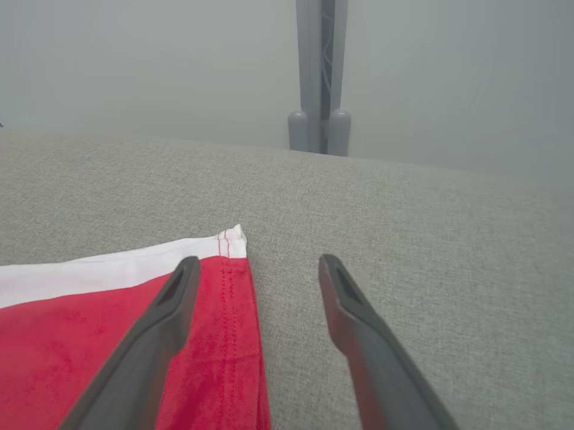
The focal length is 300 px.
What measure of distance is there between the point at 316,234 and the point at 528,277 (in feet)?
0.420

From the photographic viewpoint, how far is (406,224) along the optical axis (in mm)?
216

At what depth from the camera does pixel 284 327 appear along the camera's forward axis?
16.3 cm

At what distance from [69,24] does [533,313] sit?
782mm

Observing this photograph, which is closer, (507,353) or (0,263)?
(507,353)

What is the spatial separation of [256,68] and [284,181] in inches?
13.94

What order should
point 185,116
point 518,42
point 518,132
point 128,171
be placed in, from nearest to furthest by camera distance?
point 128,171 → point 518,42 → point 518,132 → point 185,116

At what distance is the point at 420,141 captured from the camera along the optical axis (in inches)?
21.72

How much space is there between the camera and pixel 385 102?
522 mm

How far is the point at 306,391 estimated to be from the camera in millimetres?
141

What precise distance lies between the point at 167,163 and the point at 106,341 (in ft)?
0.620

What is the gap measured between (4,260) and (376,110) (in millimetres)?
545

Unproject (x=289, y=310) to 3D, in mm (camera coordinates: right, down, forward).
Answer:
(1, 56, 170)

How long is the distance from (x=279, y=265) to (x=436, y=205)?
0.126 meters

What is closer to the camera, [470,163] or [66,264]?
[66,264]

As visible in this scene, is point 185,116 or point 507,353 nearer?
point 507,353

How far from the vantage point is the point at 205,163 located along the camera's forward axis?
281mm

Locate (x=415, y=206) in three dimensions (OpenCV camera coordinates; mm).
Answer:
(94, -6, 228)

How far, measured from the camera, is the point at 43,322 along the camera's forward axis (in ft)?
0.484

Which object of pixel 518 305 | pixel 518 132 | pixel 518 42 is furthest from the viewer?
pixel 518 132

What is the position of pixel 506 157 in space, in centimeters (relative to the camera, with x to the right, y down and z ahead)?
(36.3, -9.5, 52.7)

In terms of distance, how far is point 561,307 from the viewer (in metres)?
0.169

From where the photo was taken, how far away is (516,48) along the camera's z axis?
1.379 ft
